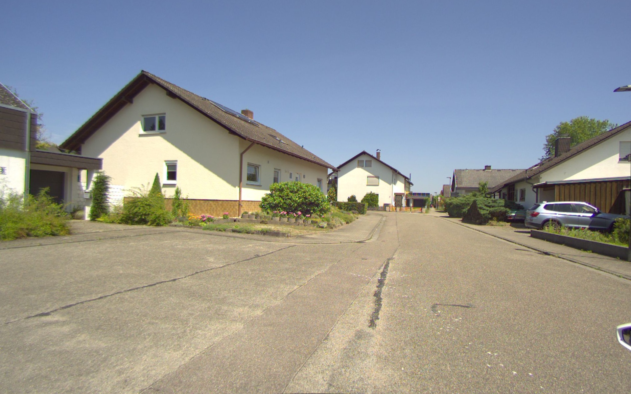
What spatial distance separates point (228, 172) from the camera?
16.9 m

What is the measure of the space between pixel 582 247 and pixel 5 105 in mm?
20405

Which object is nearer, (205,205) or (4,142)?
(4,142)

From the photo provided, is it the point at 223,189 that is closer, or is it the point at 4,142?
the point at 4,142

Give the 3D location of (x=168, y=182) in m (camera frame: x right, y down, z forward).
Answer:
(-8.49, -0.90, 18.36)

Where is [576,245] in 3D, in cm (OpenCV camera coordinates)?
(929, 158, 1162)

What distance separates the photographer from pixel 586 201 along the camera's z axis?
54.0 feet

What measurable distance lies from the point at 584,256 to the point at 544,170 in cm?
1605

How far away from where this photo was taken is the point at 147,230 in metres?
10.9

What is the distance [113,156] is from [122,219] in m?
8.22

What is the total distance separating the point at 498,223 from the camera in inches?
888

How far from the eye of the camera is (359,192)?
54.3 m

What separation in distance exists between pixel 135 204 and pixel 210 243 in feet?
23.8

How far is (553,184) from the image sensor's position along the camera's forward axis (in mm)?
19459

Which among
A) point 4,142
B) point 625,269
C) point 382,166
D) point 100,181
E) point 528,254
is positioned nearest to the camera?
point 625,269

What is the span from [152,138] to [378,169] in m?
39.7

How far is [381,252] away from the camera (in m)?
8.72

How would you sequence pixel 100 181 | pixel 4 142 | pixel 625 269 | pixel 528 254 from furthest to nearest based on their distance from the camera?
1. pixel 100 181
2. pixel 4 142
3. pixel 528 254
4. pixel 625 269

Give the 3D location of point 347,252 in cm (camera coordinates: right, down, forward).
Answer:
(78, 135, 860)

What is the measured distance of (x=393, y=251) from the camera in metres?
8.90

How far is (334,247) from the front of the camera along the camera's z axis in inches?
366

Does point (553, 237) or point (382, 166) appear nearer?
point (553, 237)

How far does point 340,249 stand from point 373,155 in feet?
151
